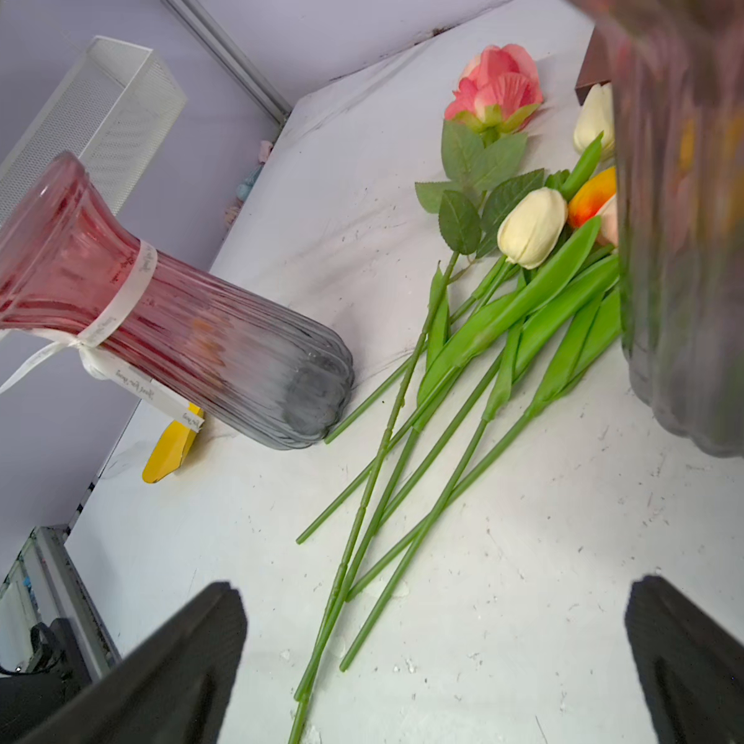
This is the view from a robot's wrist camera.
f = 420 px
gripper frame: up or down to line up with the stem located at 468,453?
Down.
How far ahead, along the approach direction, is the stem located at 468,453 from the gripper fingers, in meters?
0.145 meters.
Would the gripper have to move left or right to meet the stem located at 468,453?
Right.
